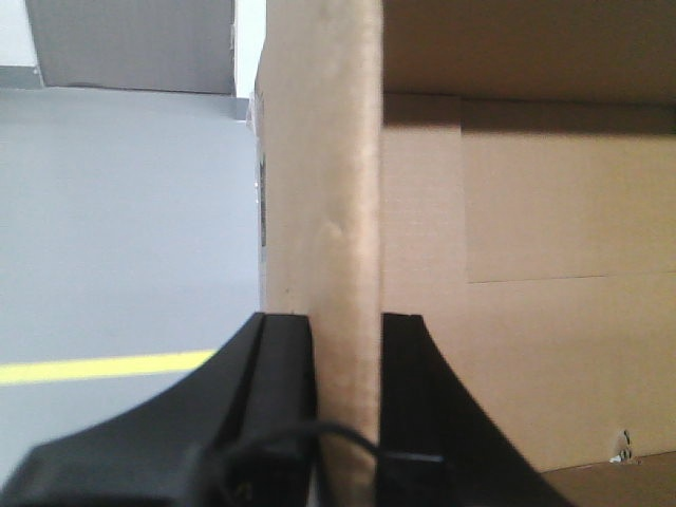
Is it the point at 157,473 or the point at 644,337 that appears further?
the point at 644,337

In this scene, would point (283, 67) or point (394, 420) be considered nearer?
point (394, 420)

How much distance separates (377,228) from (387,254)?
0.259 meters

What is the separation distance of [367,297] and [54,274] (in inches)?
66.75

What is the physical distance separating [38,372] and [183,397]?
1.653 meters

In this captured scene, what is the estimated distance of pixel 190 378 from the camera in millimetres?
84

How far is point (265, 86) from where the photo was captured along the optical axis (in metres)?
0.251

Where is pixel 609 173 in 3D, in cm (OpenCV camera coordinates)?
(20.7, -4.2, 38.4)

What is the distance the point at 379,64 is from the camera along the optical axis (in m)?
0.096

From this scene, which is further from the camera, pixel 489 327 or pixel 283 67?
pixel 489 327

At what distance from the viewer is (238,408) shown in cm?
7.8

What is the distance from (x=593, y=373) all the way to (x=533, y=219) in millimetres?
112

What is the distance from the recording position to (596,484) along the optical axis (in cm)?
32.2

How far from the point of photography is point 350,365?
8.7 centimetres

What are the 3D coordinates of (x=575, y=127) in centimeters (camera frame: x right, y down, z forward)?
(17.9, -7.5, 38.0)

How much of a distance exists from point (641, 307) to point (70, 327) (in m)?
1.483

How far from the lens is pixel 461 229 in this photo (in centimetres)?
35.2

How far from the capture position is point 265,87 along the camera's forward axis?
9.86 inches

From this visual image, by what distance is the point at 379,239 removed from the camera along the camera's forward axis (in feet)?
0.302

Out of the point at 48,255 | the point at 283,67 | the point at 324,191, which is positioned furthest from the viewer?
the point at 48,255

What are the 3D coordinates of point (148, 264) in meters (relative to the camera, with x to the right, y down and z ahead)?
(-0.550, 0.105, 1.624)

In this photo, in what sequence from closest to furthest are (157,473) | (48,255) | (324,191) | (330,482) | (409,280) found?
(157,473)
(330,482)
(324,191)
(409,280)
(48,255)

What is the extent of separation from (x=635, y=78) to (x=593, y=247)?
11.6 cm
